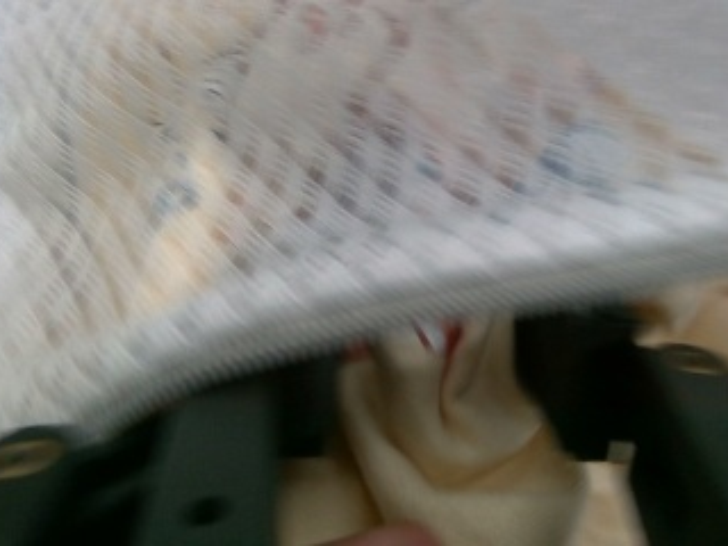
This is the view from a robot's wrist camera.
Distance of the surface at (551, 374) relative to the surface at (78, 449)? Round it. approx 3 in
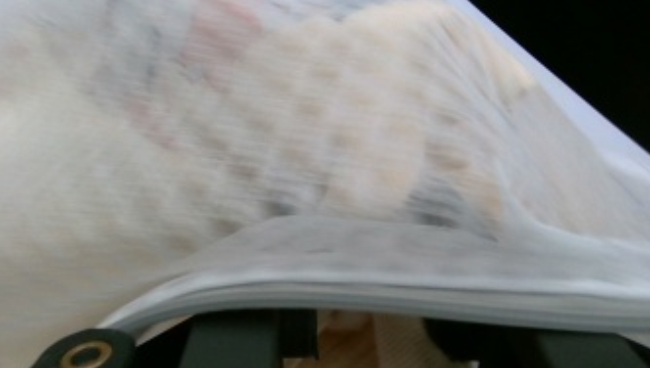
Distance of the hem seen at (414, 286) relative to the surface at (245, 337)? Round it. approx 1 in
